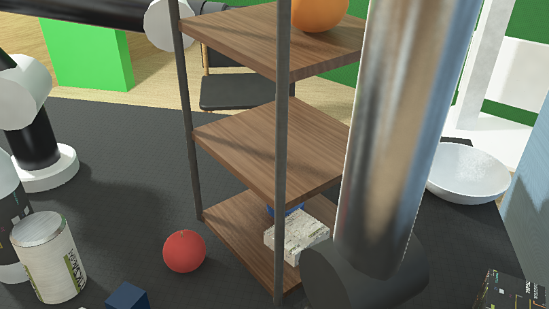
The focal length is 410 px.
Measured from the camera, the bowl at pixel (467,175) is 83 cm away.
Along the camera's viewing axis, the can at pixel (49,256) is 54 cm out.
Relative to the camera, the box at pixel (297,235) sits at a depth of 64 cm.
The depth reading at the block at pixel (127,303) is 54 cm.
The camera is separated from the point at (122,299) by 55 cm.
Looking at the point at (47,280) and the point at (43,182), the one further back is the point at (43,182).
